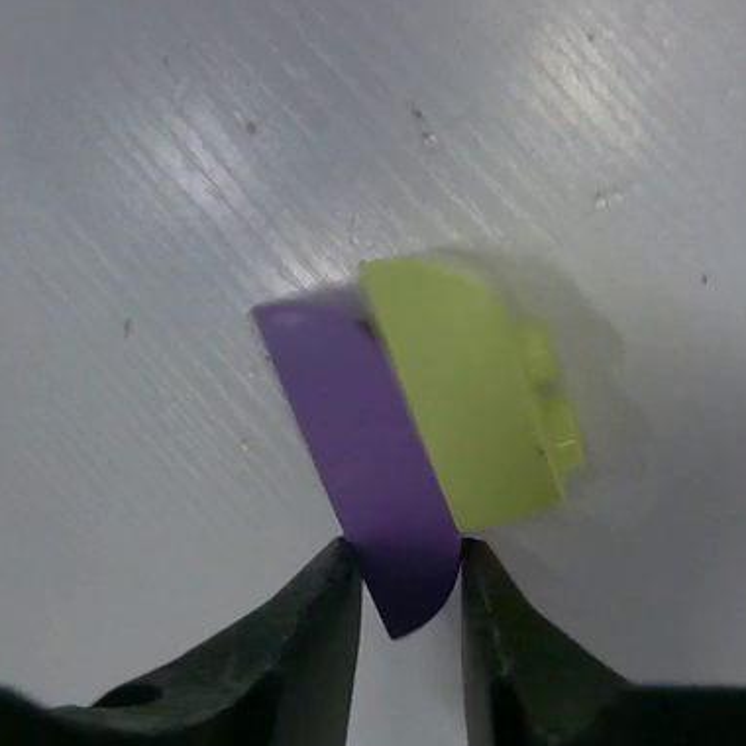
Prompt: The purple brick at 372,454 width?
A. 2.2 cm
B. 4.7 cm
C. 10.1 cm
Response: A.

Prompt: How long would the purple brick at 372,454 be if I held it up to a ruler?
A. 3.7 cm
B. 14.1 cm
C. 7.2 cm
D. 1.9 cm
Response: C.

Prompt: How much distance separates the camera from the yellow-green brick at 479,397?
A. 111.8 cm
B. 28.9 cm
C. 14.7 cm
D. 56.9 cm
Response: C.

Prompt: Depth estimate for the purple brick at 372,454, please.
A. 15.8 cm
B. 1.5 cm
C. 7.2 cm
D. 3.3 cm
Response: A.

